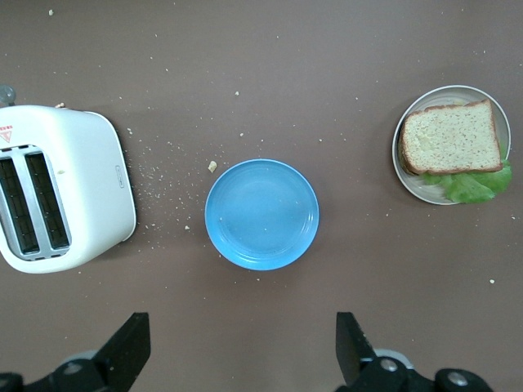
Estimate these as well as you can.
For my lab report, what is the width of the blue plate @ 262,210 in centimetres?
19.6 centimetres
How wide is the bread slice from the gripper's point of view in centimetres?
14.3 centimetres
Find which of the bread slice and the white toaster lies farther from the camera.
The bread slice
